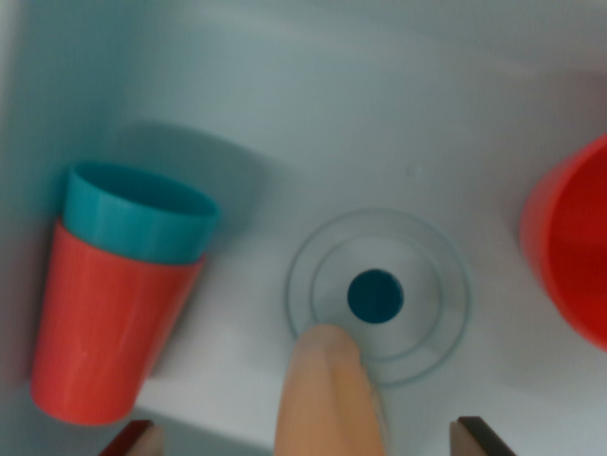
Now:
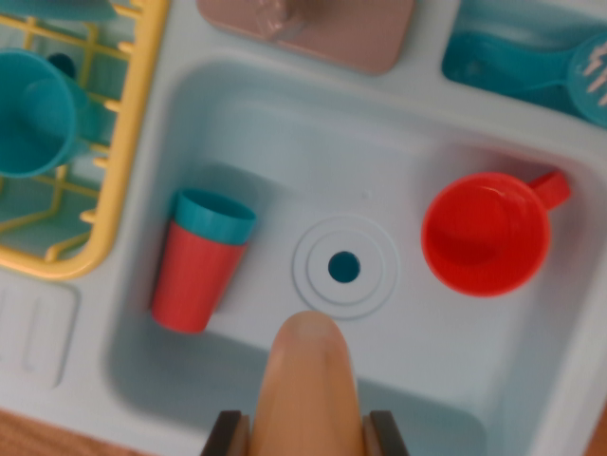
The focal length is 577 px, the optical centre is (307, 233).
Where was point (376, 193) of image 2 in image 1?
[430, 168]
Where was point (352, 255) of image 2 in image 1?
[389, 275]
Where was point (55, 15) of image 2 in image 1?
out of view
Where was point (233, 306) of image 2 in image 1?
[187, 366]
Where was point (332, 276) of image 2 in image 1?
[356, 313]
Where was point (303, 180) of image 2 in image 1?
[302, 149]
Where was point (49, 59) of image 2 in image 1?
out of view
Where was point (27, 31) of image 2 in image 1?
out of view
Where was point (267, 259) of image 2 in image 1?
[244, 286]
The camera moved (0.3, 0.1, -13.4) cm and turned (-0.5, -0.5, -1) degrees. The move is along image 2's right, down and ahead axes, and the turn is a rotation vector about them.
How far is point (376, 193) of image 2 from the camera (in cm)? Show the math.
Match in image 1: (430, 168)
Lens distortion: small
Corrected for the turn = (430, 168) rotated by (0.5, 0.5, 1) degrees = (437, 165)
Shift in x = 437 - 376 = 61 px
Pixels from centre = 437 - 307 = 130 px
Depth = (focal length · move right - pixels from centre · move ahead) / shift = (577 · 0.3 - 130 · (-13.4)) / 61 = (173.1 - (-1742)) / 61 = 1915.1 / 61 = 31.4 cm
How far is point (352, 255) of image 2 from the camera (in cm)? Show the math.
Match in image 1: (389, 275)
Lens distortion: small
Corrected for the turn = (389, 275) rotated by (0.5, 0.5, 1) degrees = (393, 271)
Shift in x = 393 - 352 = 41 px
Pixels from centre = 393 - 307 = 86 px
Depth = (focal length · move right - pixels from centre · move ahead) / shift = (577 · 0.3 - 86 · (-13.4)) / 41 = (173.1 - (-1152.4)) / 41 = 1325.5 / 41 = 32.3 cm
